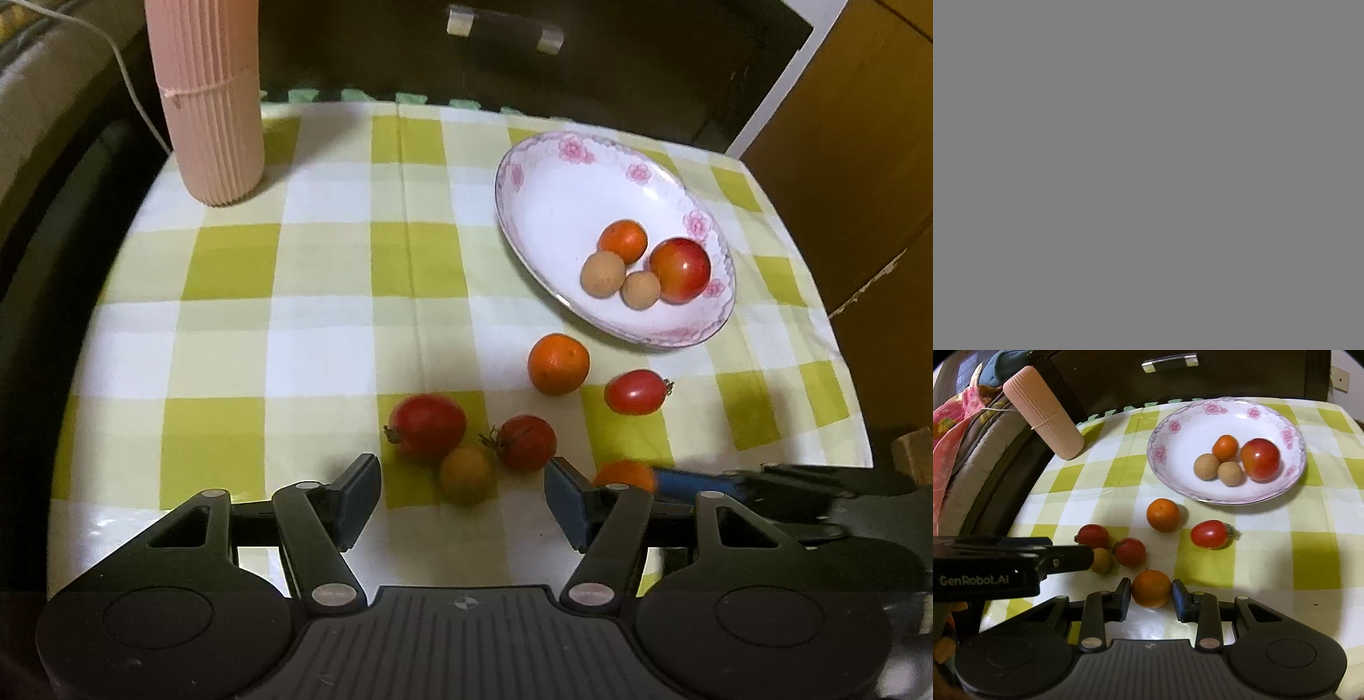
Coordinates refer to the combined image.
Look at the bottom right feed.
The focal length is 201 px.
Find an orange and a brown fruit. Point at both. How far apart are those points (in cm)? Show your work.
Orange: pixel (1151, 588), depth ≈ 12.9 cm
Brown fruit: pixel (1102, 560), depth ≈ 19.2 cm
Difference in the image plane ≈ 4.9 cm
Depth difference = 19.2 − 12.9 = 6.3 cm
Straight-line distance = √(difference in the image plane² + depth difference²) = √(4.9² + 6.3²) = 8.0 cm
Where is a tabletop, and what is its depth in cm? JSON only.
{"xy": [1310, 565], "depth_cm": 13.9}
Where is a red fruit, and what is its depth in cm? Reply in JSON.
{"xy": [1093, 535], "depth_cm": 20.1}
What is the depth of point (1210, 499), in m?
0.17
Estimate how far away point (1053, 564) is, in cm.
11.2
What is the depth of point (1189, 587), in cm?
17.3
